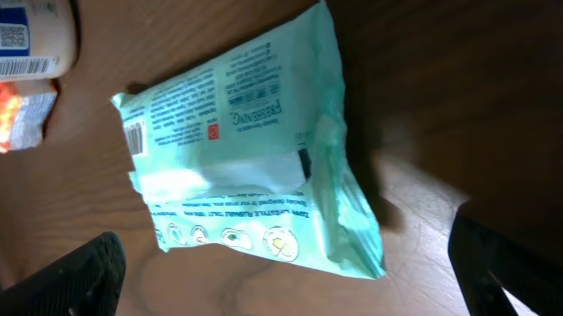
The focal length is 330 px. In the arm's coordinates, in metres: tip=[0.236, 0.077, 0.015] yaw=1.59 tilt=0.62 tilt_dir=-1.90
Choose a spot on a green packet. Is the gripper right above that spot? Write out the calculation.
Green packet: pixel (242, 177)
Going straight down, the gripper lands at: (293, 240)
Gap right in the image ≈ -0.018 m
Gap up in the image ≈ 0.018 m
Image right, in the arm's axes = (cos(yaw), sin(yaw)) = (cos(1.59), sin(1.59)) = (-0.019, 1.000)
Image up, in the arm's axes = (-sin(yaw), cos(yaw)) = (-1.000, -0.019)
Move = gap right × image right + gap up × image up = -0.018 × (-0.019, 1.000) + 0.018 × (-1.000, -0.019) = (-0.018, -0.018) m
Target = tip + move = (0.236, 0.077) + (-0.018, -0.018) = (0.218, 0.059) m
Distance to move = √((-0.018)² + (-0.018)²) = 0.025 m
Lined up (within 0.02 m)? 0.025 ≥ 0.02, so no
